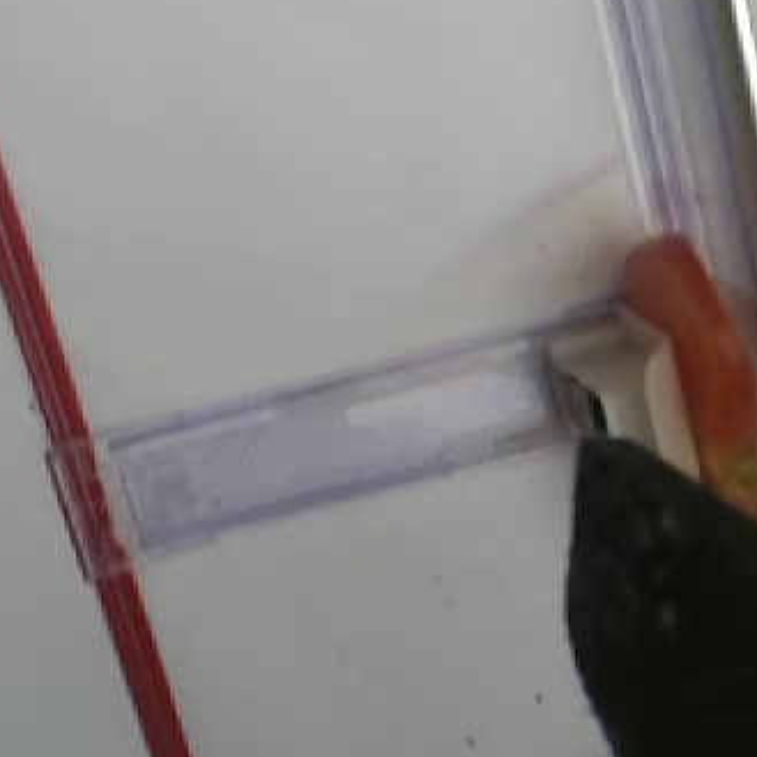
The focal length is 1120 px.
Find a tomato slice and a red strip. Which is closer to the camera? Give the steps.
Tomato slice: at (670, 293), depth ≈ 24.1 cm
Red strip: at (21, 295), depth ≈ 29.6 cm
Compare the depths: 24.1 < 29.6
Closer to the camera: tomato slice
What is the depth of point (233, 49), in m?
0.283
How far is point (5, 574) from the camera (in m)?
0.311
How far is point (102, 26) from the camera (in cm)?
28.2
